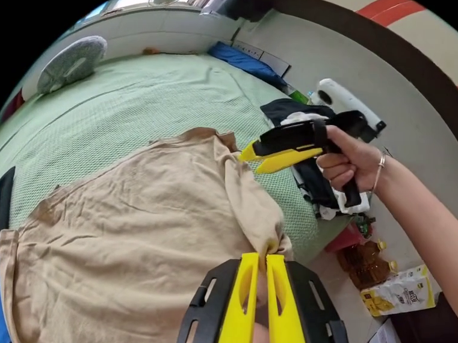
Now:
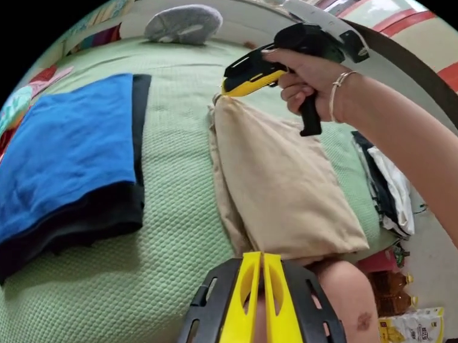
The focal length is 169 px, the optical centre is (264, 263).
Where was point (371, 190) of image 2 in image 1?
[296, 175]
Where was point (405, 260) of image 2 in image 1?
[372, 227]
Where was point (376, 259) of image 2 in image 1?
[341, 237]
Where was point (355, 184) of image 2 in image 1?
[265, 179]
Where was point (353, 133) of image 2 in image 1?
[262, 108]
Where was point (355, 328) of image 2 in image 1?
out of view
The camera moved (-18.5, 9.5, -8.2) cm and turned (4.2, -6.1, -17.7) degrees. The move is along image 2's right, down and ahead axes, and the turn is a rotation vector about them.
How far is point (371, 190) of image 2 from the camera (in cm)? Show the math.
Same point in image 1: (296, 175)
Lens distortion: too large to triangulate
Estimated depth ≈ 48.7 cm
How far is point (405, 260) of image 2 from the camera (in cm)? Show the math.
Same point in image 1: (372, 227)
Lens distortion: too large to triangulate
Estimated depth ≈ 100.4 cm
